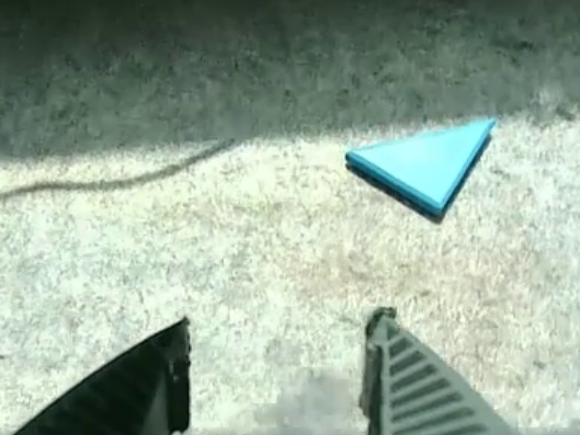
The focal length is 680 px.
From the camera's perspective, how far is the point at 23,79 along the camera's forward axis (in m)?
0.232

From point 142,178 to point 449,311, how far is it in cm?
10.6

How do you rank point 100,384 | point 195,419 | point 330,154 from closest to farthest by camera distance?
point 100,384 → point 195,419 → point 330,154

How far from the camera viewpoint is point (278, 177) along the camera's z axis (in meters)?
0.223

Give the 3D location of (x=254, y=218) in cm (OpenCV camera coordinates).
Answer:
(-1.1, 0.0, 21.9)

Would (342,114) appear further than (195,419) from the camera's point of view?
Yes

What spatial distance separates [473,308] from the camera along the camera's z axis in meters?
0.212

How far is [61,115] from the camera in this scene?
22.9cm

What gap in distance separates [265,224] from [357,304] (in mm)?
38

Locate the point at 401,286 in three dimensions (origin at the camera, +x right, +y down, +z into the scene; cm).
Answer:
(3.4, 2.1, 21.4)

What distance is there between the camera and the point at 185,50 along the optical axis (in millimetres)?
234

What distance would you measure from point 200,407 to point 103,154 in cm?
8.9

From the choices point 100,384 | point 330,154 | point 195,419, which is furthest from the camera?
point 330,154

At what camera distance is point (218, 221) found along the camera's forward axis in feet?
0.718

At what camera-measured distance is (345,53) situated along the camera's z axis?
0.232 metres

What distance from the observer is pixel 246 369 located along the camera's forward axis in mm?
206

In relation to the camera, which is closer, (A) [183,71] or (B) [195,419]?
(B) [195,419]

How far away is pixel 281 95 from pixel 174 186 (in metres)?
0.047

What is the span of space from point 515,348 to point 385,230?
0.051m

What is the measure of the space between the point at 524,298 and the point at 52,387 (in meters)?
0.147

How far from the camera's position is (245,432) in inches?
7.93

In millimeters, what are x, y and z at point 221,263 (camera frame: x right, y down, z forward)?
(-22, 15, 215)

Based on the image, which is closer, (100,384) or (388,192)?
(100,384)
